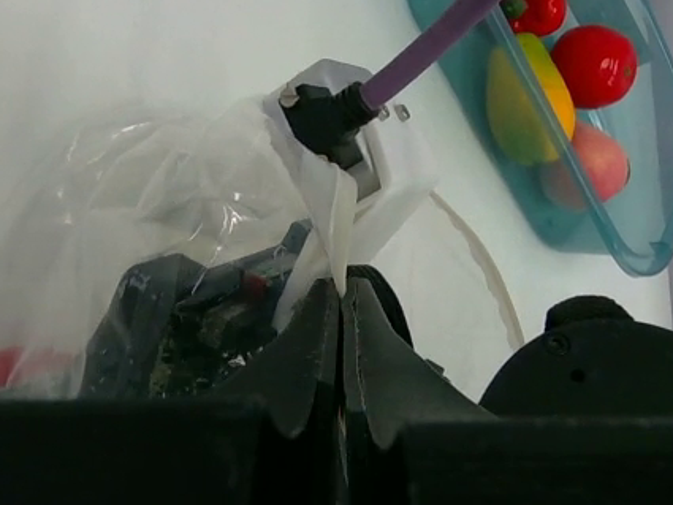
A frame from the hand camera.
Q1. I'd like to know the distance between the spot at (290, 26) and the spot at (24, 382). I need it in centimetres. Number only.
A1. 26.7

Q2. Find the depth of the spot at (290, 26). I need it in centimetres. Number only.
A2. 40.5

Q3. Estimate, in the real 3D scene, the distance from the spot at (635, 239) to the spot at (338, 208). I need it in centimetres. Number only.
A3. 47.6

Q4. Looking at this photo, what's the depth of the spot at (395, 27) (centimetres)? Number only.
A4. 47.1

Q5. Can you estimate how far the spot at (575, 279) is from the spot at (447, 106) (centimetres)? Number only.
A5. 21.6

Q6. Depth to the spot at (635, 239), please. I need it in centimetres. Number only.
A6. 55.0

